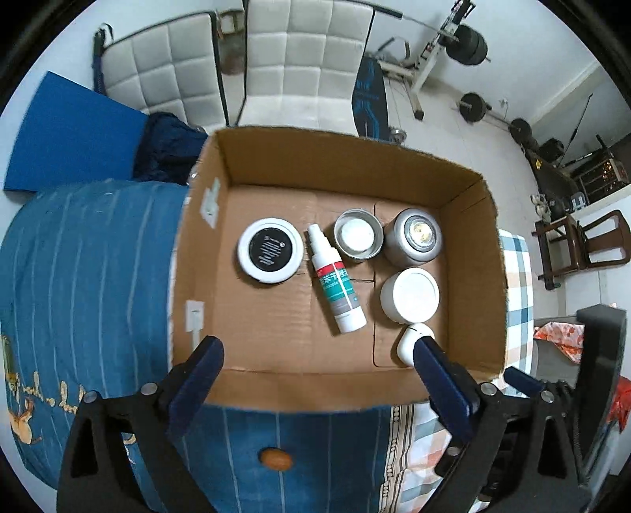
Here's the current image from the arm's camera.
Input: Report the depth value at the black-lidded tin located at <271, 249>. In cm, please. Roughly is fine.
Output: 26 centimetres
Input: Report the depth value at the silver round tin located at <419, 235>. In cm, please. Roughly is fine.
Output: 26 centimetres
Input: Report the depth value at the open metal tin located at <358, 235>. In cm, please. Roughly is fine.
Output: 28 centimetres
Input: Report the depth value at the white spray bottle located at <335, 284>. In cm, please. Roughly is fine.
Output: 26 centimetres
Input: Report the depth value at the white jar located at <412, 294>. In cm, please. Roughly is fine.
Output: 26 centimetres
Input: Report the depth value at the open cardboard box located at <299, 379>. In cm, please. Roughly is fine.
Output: 24 centimetres
